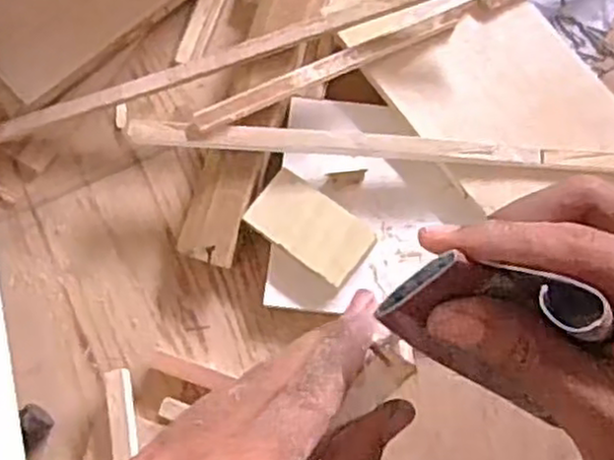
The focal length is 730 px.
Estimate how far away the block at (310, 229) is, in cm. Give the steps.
Edges: (260, 193), (362, 262)
True size: about 11.1 cm
Size in the image = sqrt((362 - 260)^2 + (262 - 193)^2) = 123 px
Distance = focal length * true size / size in the image = 730 * 11.1 / 123 = 65.9 cm
